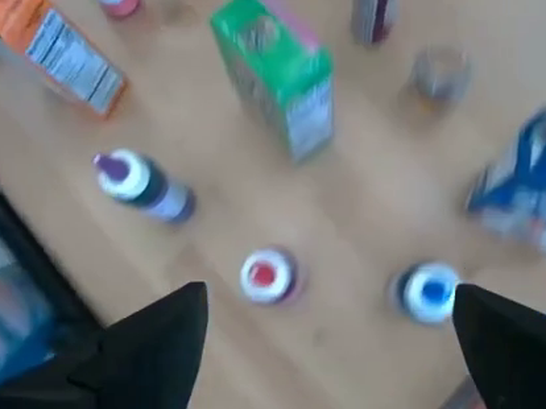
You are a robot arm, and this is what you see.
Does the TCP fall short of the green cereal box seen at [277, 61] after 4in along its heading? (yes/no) yes
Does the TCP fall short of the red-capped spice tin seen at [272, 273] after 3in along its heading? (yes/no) yes
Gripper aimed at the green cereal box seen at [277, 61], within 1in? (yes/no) no
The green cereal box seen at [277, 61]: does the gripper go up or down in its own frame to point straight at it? up
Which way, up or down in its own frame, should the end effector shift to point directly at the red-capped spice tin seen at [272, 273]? down
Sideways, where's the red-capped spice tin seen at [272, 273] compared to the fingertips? 0.9in to the left
